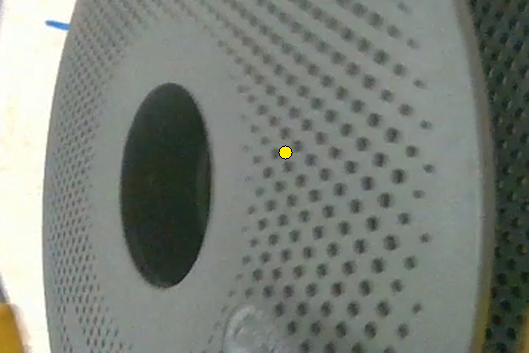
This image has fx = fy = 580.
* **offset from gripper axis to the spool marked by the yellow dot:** 0 cm to the right / 2 cm up
